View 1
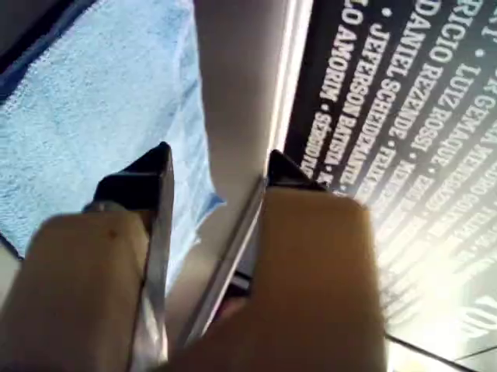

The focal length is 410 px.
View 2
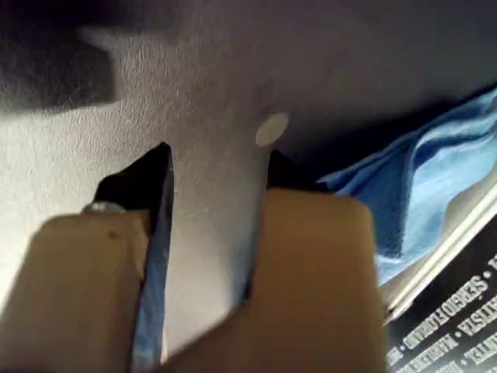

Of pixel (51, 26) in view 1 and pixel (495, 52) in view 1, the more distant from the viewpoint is pixel (495, 52) in view 1.
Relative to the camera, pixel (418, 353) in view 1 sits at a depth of 1234 millimeters.
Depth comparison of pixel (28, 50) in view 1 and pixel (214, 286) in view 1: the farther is pixel (214, 286) in view 1.
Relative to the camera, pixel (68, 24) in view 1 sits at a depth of 137 millimeters.
